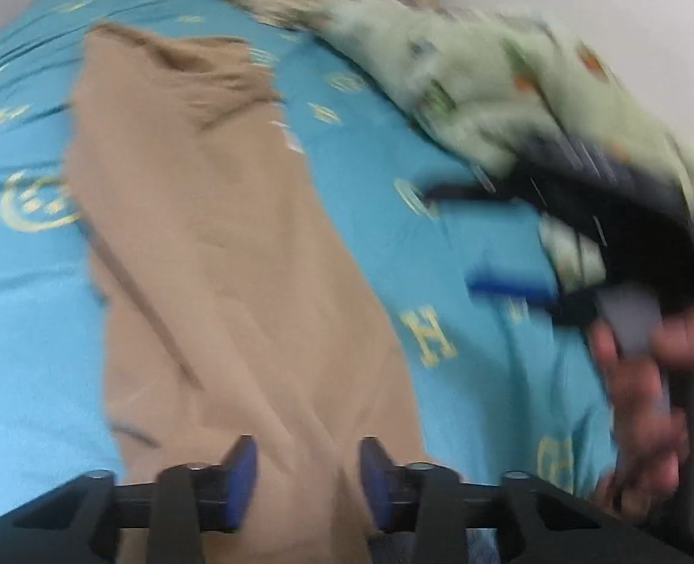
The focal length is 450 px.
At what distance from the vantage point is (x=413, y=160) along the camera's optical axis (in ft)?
1.940

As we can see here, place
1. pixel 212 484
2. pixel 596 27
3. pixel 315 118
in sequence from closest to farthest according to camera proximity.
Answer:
pixel 212 484 < pixel 315 118 < pixel 596 27

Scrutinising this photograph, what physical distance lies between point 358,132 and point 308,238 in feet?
0.963

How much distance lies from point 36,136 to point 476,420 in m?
0.448

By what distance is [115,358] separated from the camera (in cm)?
21.9

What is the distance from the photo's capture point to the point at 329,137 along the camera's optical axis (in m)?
0.517

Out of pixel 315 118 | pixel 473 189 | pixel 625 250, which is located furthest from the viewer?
pixel 315 118

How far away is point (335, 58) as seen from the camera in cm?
79.3

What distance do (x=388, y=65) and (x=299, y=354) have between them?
0.573 meters

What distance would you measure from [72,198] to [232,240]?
0.427 ft

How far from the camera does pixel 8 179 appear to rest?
0.906ft

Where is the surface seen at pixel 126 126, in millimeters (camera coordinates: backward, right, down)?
(-339, -187, -142)

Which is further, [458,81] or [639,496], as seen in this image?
[458,81]

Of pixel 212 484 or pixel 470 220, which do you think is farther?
pixel 470 220

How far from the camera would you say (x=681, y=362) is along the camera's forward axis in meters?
0.145

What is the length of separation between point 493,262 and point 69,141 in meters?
0.455

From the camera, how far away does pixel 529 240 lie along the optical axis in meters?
0.564

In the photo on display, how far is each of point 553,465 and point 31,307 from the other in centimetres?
39.0

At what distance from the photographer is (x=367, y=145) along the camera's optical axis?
0.555 m

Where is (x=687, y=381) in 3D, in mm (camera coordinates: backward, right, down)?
(-143, 144, 35)

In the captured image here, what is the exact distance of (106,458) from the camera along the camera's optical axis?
0.616 ft

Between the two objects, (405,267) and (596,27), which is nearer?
(405,267)

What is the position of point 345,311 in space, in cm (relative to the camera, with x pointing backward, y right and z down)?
(-29.3, -0.1, 1.9)
